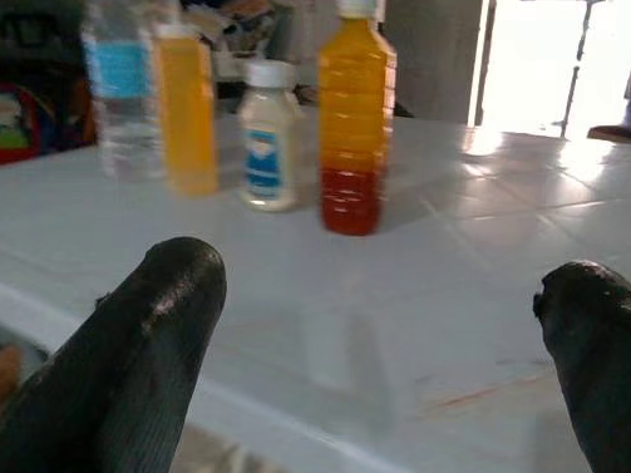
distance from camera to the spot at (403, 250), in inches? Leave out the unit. 16.7
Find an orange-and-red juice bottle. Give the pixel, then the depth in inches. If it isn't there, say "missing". (353, 111), 15.8 in
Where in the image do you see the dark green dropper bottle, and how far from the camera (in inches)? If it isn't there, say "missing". missing
